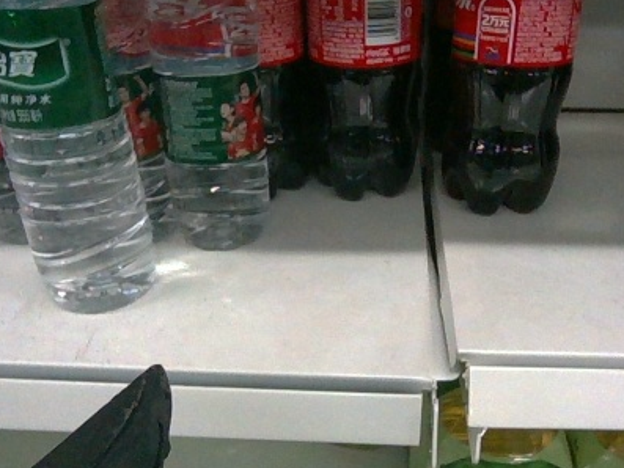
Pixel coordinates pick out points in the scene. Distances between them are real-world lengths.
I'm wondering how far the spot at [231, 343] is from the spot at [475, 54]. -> It comes to 22.9 centimetres.
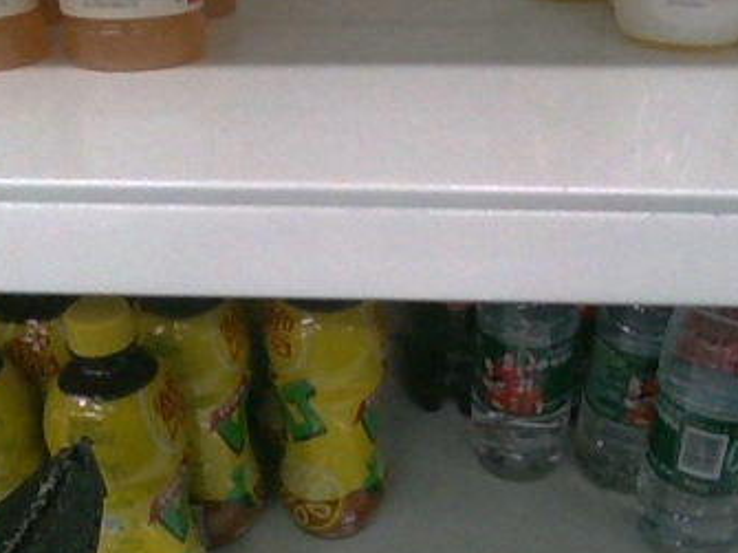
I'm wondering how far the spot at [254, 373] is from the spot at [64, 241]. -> It comes to 26.1 centimetres.
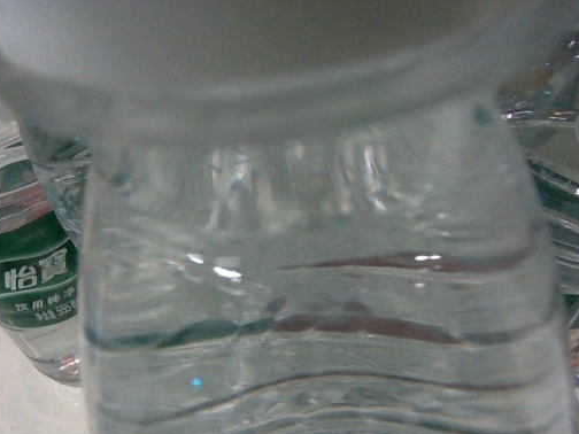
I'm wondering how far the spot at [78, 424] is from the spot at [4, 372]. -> It comes to 6.1 centimetres.
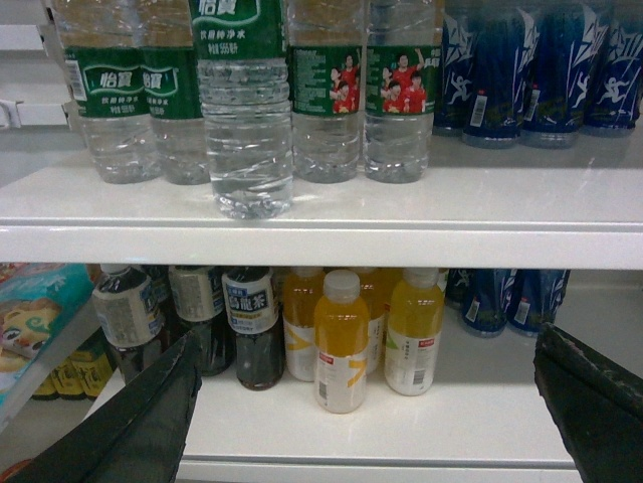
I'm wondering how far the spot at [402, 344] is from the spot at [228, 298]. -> It comes to 21.5 centimetres.
